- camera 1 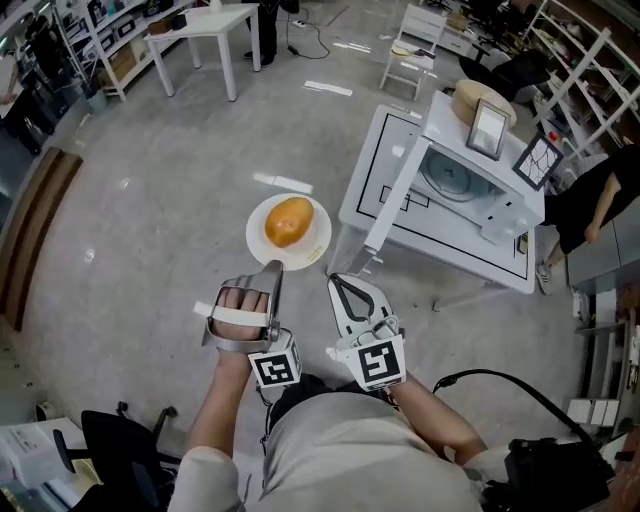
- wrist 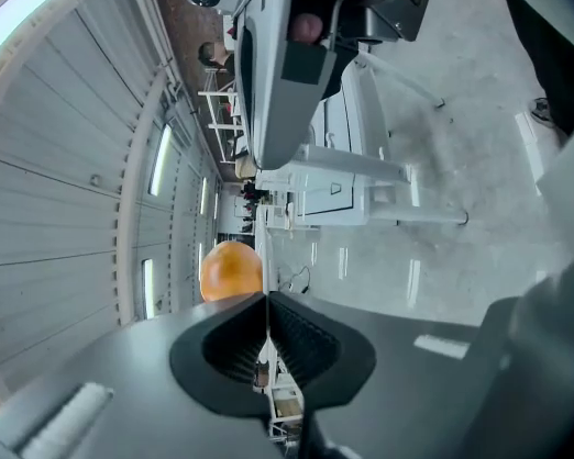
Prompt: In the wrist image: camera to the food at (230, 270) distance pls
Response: 0.14 metres.

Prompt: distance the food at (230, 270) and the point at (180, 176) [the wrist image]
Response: 4.49 metres.

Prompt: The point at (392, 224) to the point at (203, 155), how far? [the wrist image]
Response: 4.91 metres.

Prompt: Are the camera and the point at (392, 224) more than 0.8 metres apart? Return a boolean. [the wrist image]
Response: True

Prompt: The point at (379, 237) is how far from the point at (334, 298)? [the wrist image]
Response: 1.01 metres.

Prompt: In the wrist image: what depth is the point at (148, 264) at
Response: 1.92 metres.

